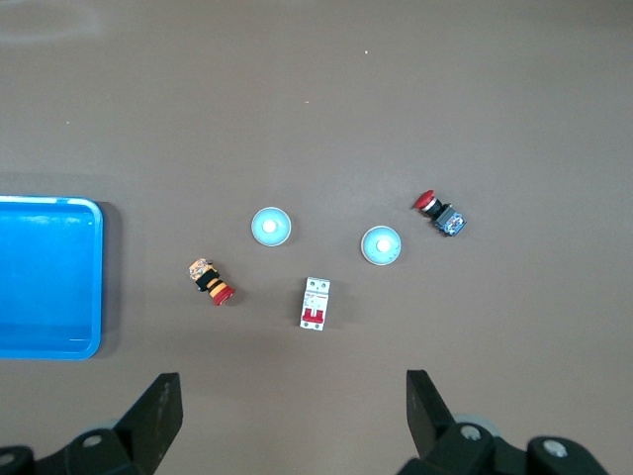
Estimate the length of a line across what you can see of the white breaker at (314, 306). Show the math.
Actual size ≈ 7.7 cm
Opposite edges: (311, 329), (318, 279)
Size in pixels = √((318 - 311)² + (329 - 279)²) = 50 px
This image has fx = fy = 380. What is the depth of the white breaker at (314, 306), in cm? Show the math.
Distance from the camera = focal length × actual size / size in pixels = 380 × 7.7 / 50 = 58.5 cm
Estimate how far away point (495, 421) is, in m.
0.631
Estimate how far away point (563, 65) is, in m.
0.623
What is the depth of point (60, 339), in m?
0.640
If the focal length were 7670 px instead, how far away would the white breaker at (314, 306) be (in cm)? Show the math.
Distance from the camera = focal length × actual size / size in pixels = 7670 × 7.7 / 50 = 1181.2 cm
